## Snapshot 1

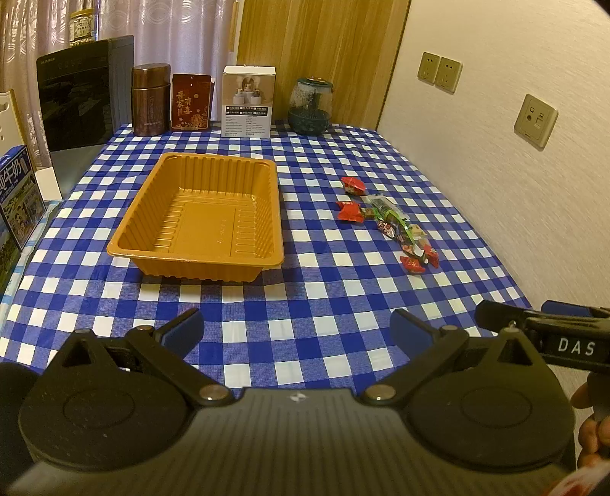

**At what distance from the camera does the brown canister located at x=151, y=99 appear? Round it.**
about 61 cm

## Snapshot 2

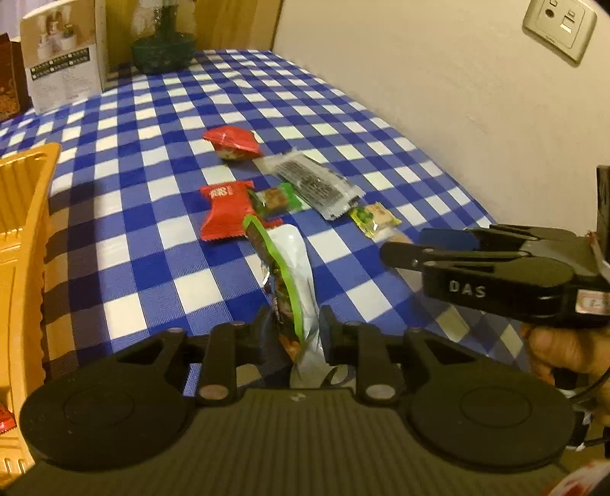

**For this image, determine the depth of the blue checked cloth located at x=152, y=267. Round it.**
about 18 cm

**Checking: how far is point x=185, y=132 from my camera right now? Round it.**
about 30 cm

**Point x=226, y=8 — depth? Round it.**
about 45 cm

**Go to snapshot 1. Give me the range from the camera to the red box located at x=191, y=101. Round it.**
about 65 cm

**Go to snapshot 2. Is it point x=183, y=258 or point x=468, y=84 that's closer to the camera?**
point x=183, y=258

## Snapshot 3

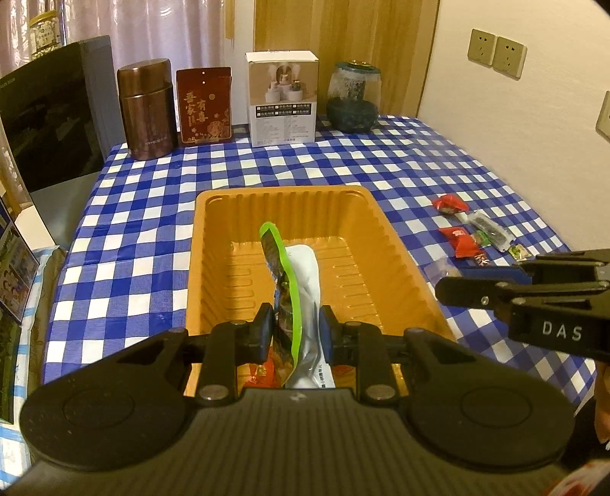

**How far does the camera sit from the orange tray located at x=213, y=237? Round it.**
about 30 cm

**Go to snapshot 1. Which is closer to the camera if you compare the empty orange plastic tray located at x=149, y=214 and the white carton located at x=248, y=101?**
the empty orange plastic tray

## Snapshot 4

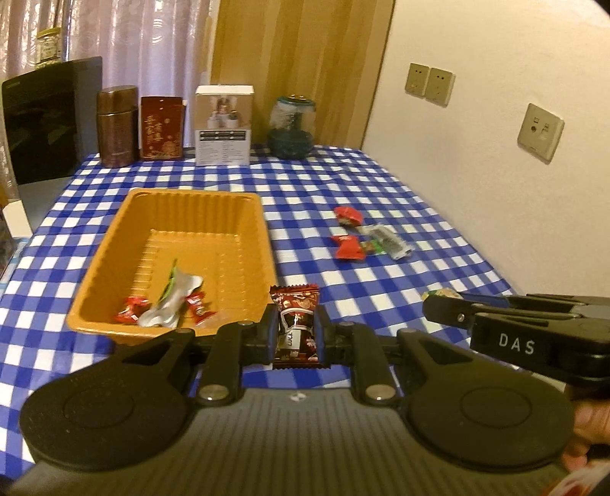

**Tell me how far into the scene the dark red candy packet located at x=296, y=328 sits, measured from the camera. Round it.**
about 14 cm

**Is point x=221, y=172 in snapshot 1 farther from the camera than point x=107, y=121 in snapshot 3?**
nope

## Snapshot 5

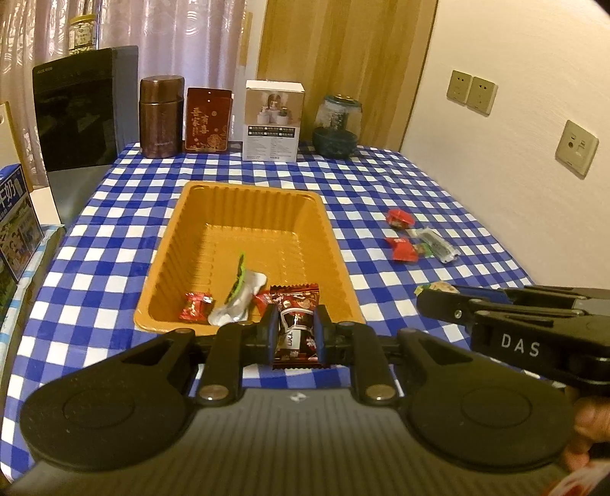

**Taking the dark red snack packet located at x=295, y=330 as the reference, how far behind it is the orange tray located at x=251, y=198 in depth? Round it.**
about 30 cm

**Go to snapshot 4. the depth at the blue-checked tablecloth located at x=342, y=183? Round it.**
about 67 cm

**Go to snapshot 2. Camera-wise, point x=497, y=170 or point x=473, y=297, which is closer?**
point x=473, y=297

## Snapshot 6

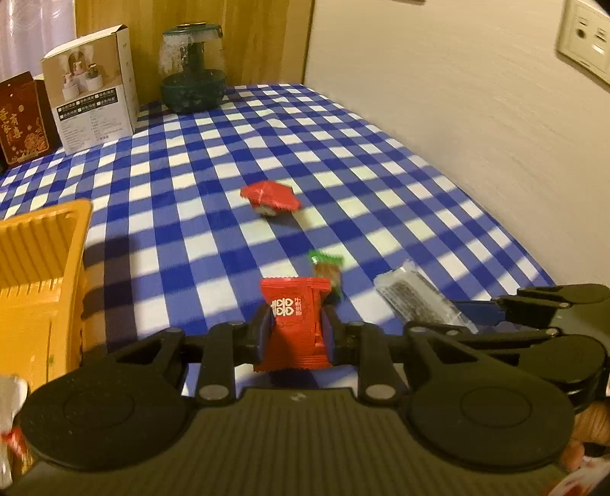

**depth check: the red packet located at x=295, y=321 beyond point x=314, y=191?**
nope

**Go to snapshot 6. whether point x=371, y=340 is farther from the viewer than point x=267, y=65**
nope

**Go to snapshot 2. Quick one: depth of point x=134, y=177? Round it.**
about 24 cm

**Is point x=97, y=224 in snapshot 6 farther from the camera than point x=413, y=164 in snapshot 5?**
nope

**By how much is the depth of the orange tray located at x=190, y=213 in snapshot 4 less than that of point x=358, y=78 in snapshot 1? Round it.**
37 cm

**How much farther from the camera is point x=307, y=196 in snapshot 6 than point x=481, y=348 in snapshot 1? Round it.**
23 cm

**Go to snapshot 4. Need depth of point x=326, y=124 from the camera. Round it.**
about 83 cm

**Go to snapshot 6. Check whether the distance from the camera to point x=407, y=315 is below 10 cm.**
nope

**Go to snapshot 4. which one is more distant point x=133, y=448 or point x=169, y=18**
point x=169, y=18

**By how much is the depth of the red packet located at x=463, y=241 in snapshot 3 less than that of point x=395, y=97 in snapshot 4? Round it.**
38 cm

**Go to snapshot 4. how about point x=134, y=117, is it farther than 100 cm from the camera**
nope

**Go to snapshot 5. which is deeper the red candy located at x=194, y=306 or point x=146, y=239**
point x=146, y=239

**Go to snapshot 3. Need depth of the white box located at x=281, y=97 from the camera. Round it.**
about 49 cm

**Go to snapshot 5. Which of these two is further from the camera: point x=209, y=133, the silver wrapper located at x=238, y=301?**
point x=209, y=133

